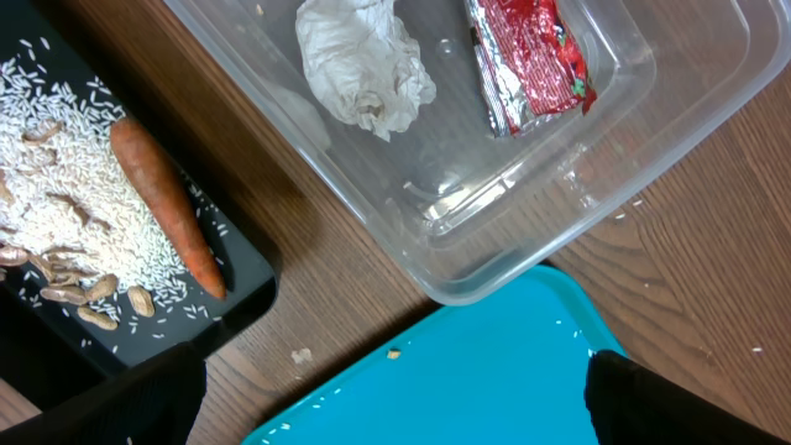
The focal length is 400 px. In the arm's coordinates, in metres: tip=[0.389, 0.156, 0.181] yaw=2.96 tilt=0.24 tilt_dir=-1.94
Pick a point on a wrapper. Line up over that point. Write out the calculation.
Wrapper: at (532, 56)
Where the gripper would land: (386, 252)
Gap right in the picture ≈ 0.080 m
Gap up in the picture ≈ 0.096 m
Picture right, in the arm's axes = (cos(yaw), sin(yaw)) = (cos(2.96), sin(2.96)) = (-0.984, 0.181)
Picture up, in the arm's axes = (-sin(yaw), cos(yaw)) = (-0.181, -0.984)
Move = gap right · picture right + gap up · picture up = 0.080 · (-0.984, 0.181) + 0.096 · (-0.181, -0.984) = (-0.096, -0.080) m
Target = tip + move = (0.389, 0.156) + (-0.096, -0.080) = (0.293, 0.076) m
Distance to move = √((-0.096)² + (-0.080)²) = 0.125 m
Lined up before the move (within 0.02 m)? 0.125 ≥ 0.02, so no
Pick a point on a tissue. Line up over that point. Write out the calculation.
Tissue: at (365, 62)
Where the gripper would land: (386, 252)
Gap right in the picture ≈ -0.010 m
Gap up in the picture ≈ 0.090 m
Picture right, in the arm's axes = (cos(yaw), sin(yaw)) = (cos(2.96), sin(2.96)) = (-0.984, 0.181)
Picture up, in the arm's axes = (-sin(yaw), cos(yaw)) = (-0.181, -0.984)
Move = gap right · picture right + gap up · picture up = -0.010 · (-0.984, 0.181) + 0.090 · (-0.181, -0.984) = (-0.006, -0.090) m
Target = tip + move = (0.389, 0.156) + (-0.006, -0.090) = (0.383, 0.066) m
Distance to move = √((-0.006)² + (-0.090)²) = 0.090 m
Lined up before the move (within 0.02 m)? 0.090 ≥ 0.02, so no
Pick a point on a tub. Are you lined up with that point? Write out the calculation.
Tub: at (593, 161)
Where the gripper would land: (386, 252)
Gap right in the picture ≈ 0.143 m
Gap up in the picture ≈ 0.036 m
Picture right, in the arm's axes = (cos(yaw), sin(yaw)) = (cos(2.96), sin(2.96)) = (-0.984, 0.181)
Picture up, in the arm's axes = (-sin(yaw), cos(yaw)) = (-0.181, -0.984)
Move = gap right · picture right + gap up · picture up = 0.143 · (-0.984, 0.181) + 0.036 · (-0.181, -0.984) = (-0.147, -0.010) m
Target = tip + move = (0.389, 0.156) + (-0.147, -0.010) = (0.242, 0.146) m
Distance to move = √((-0.147)² + (-0.010)²) = 0.147 m
Lined up (within 0.02 m)? 0.147 ≥ 0.02, so no
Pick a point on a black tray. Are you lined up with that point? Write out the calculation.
Black tray: at (187, 318)
Where the gripper would land: (386, 252)
Gap right in the picture ≈ -0.142 m
Gap up in the picture ≈ -0.079 m
Picture right, in the arm's axes = (cos(yaw), sin(yaw)) = (cos(2.96), sin(2.96)) = (-0.984, 0.181)
Picture up, in the arm's axes = (-sin(yaw), cos(yaw)) = (-0.181, -0.984)
Move = gap right · picture right + gap up · picture up = -0.142 · (-0.984, 0.181) + (-0.079) · (-0.181, -0.984) = (0.154, 0.052) m
Target = tip + move = (0.389, 0.156) + (0.154, 0.052) = (0.543, 0.208) m
Distance to move = √(0.154² + 0.052²) = 0.163 m
Lined up (within 0.02 m)? 0.163 ≥ 0.02, so no
